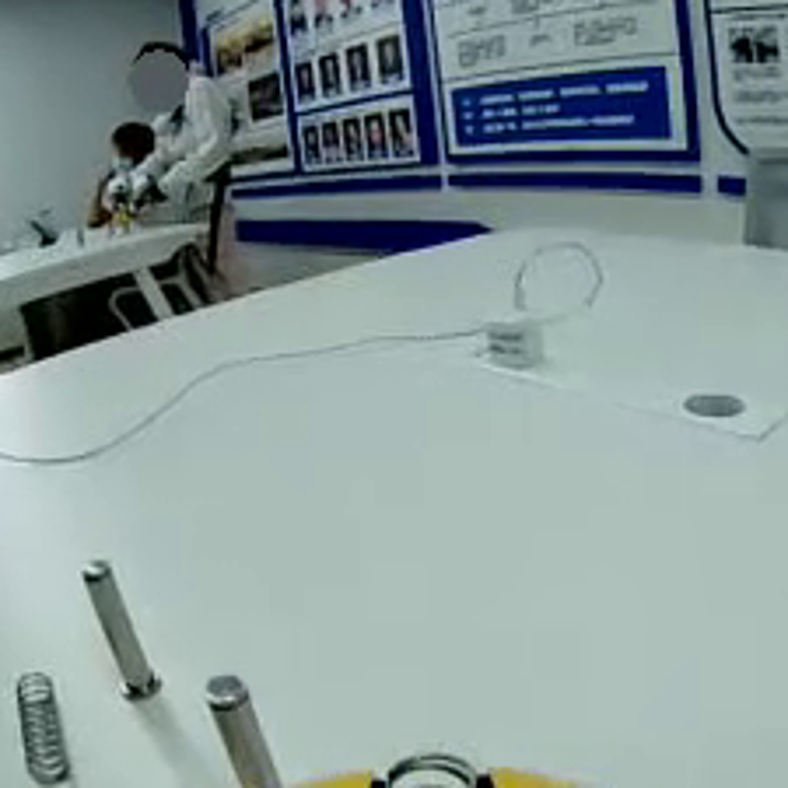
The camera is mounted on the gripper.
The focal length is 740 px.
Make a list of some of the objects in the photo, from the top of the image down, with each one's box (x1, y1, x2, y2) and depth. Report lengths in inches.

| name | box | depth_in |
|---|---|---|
| gray mesh chair | [109, 245, 210, 333] | 98.8 |
| metal pin | [84, 560, 161, 700] | 10.1 |

